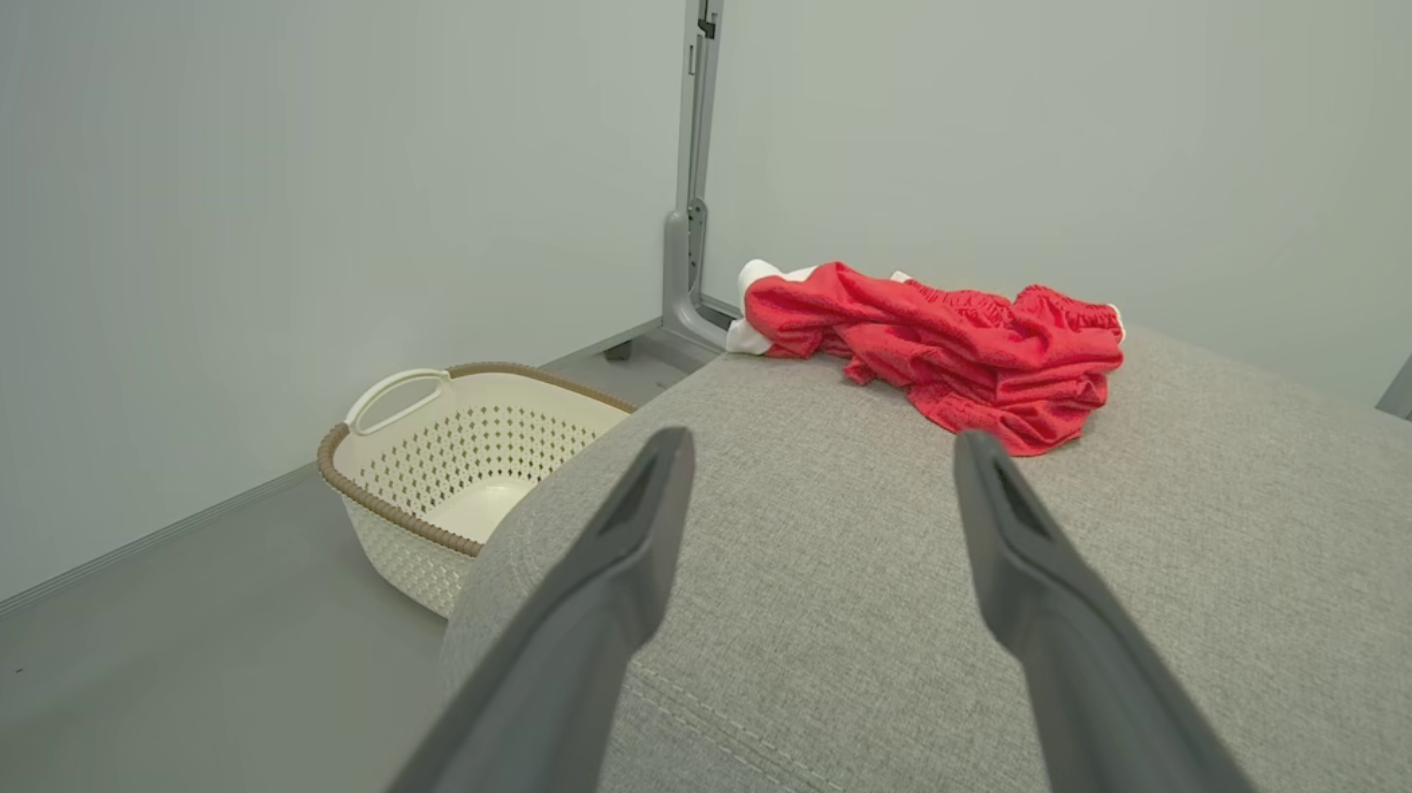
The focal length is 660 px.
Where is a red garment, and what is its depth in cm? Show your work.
Location: (1002, 364)
Opposite edges: (748, 289), (1106, 393)
Span in the image = sqrt((1106 - 748)^2 + (393 - 289)^2) = 373 px
Real span: about 21.2 cm
Distance from the camera = focal length * real span / span in the image = 660 * 21.2 / 373 = 37.5 cm
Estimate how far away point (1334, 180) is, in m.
0.680
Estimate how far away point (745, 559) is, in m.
0.269
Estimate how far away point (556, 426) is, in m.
0.734
